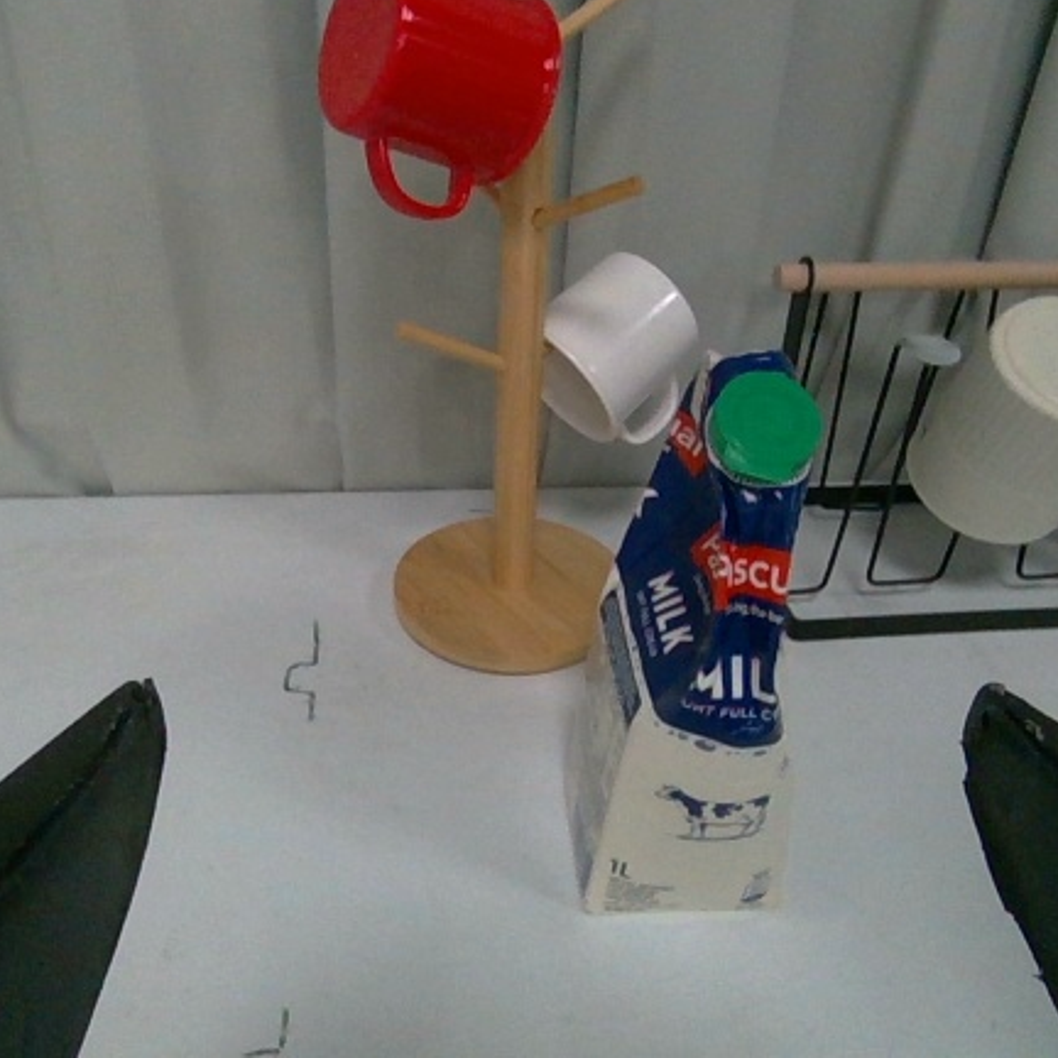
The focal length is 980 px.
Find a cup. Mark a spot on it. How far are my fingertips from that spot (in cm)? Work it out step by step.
Where the fingertips would meet: at (541, 690), depth: about 10.2 cm
Cup: at (437, 60), depth: about 33.2 cm
Forward = object depth - fingertip depth = 33.2 - 10.2 = 23.0 cm
Right of the fingertips: about -1.5 cm
Down from the fingertips: about -16.6 cm
Distance = sqrt(forward^2 + right^2 + down^2) = sqrt(23.0^2 + (-1.5)^2 + (-16.6)^2) = 28.4 cm
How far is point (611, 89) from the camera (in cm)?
45.6
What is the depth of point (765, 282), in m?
0.537
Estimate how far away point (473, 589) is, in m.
0.513
